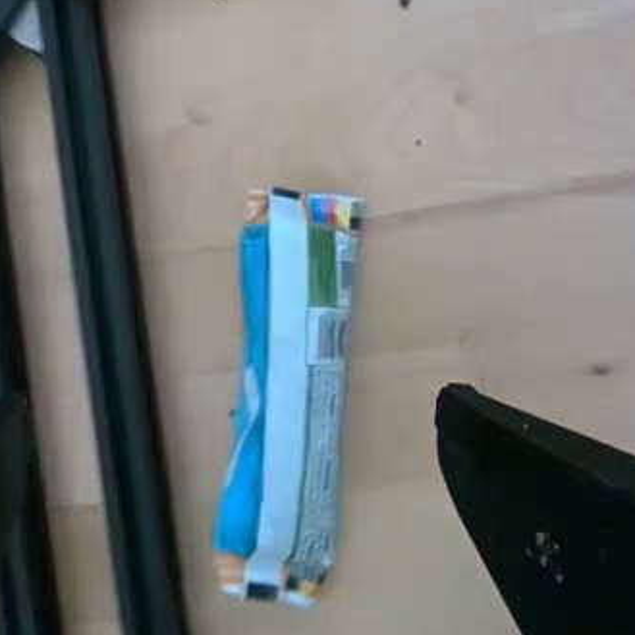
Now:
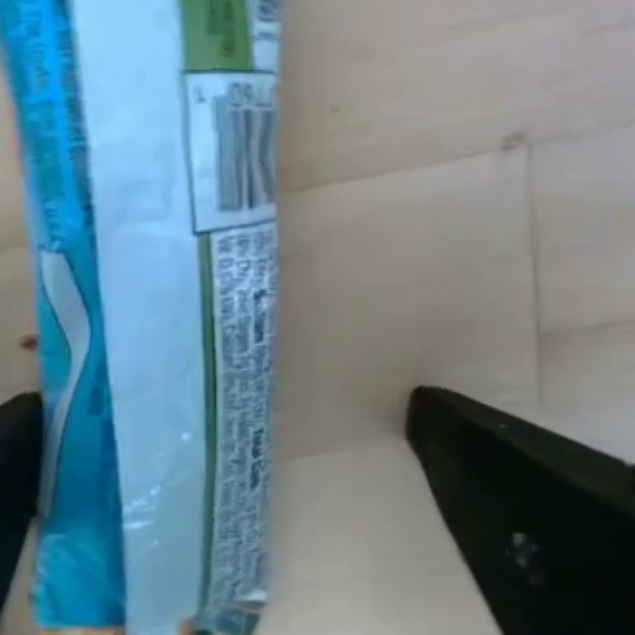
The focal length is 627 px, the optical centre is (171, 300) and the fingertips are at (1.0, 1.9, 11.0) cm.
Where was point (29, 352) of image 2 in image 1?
[231, 417]
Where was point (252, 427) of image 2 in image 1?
[326, 456]
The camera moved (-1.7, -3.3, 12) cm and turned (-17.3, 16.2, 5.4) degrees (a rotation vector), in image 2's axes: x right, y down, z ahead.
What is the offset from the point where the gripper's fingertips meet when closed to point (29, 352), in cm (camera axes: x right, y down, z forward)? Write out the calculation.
Same point in image 1: (231, 417)
Lens distortion: small
With the camera's turn undone = (231, 417) rotated by (17.3, -16.2, -5.4) degrees = (53, 228)
Disparity in y = 228 − 352 = -124 px
Pixels from centre = 228 − 300 = -72 px
Depth = (focal length × move down − pixels from centre × move ahead) / disparity = (627 × (-3.3) − (-72) × 12) / (-124) = (-2069.1 − (-864)) / (-124) = -1205.1 / (-124) = 9.7 cm
Right of the camera = (x − centre x) × depth / focal length = (29 − 171) × 9.7 / 627 = -2.2 cm
Down from the camera = (y − centre y) × depth / focal length = (352 − 300) × 9.7 / 627 = 0.8 cm
Offset = (right, down, depth) − fingertips = (-2.2, 0.8, 9.7) − (1.0, 1.9, 11.0) = (-3.2, -1.1, -1.3) cm
Would the fingertips close on that exact spot? maybe
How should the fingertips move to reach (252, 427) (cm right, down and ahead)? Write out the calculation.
Same point in image 1: (326, 456)
Lens distortion: small
With the camera's turn undone = (326, 456) rotated by (17.3, -16.2, -5.4) degrees = (147, 255)
Disparity in y = 255 − 427 = -172 px
Pixels from centre = 255 − 300 = -45 px
Depth = (focal length × move down − pixels from centre × move ahead) / disparity = (627 × (-3.3) − (-45) × 12) / (-172) = (-2069.1 − (-540)) / (-172) = -1529.1 / (-172) = 8.9 cm
Right of the camera = (x − centre x) × depth / focal length = (252 − 171) × 8.9 / 627 = 1.1 cm
Down from the camera = (y − centre y) × depth / focal length = (427 − 300) × 8.9 / 627 = 1.8 cm
Offset = (right, down, depth) − fingertips = (1.1, 1.8, 8.9) − (1.0, 1.9, 11.0) = (0.1, -0.1, -2.1) cm
Would the fingertips close on that exact spot? yes
